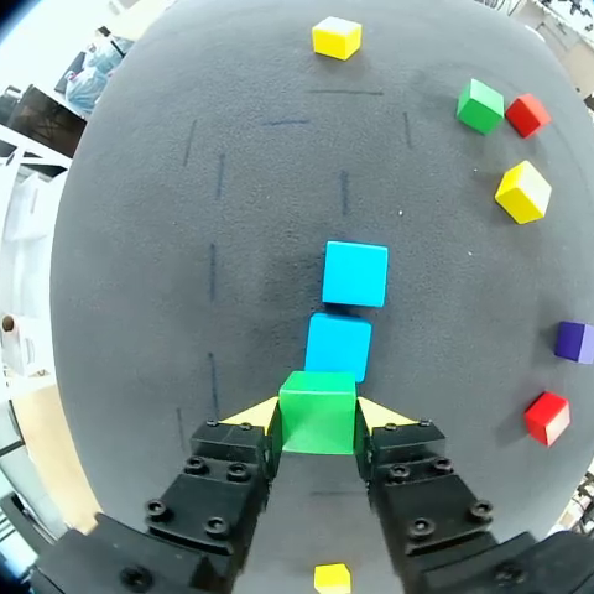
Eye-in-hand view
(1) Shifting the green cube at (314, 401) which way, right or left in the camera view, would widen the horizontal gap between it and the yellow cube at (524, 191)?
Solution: left
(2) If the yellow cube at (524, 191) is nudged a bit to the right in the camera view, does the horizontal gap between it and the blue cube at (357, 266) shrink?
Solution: no
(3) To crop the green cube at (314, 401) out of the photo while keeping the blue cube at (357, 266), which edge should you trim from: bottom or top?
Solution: bottom
